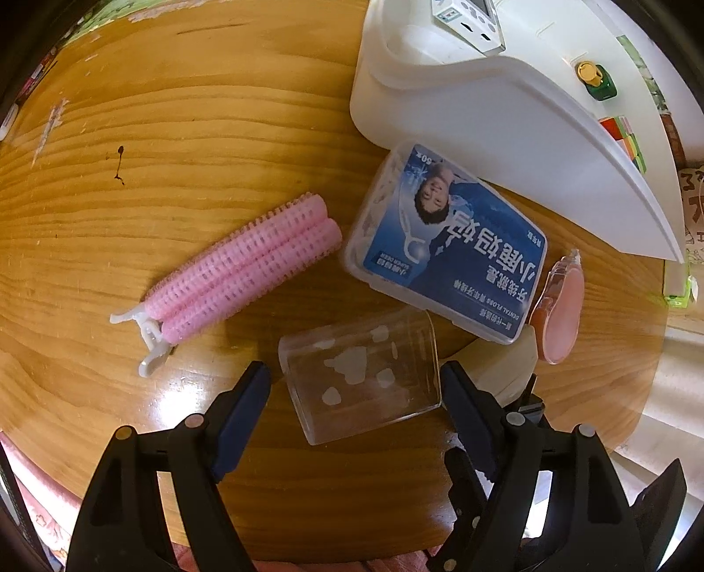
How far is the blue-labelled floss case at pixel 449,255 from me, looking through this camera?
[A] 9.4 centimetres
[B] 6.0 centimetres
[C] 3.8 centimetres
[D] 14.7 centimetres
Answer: A
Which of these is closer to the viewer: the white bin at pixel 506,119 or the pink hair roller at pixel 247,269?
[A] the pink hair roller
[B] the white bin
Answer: B
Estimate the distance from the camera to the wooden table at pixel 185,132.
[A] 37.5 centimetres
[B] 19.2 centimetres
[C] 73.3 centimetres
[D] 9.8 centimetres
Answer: D
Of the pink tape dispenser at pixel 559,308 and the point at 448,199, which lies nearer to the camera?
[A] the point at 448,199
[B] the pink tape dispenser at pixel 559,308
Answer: A
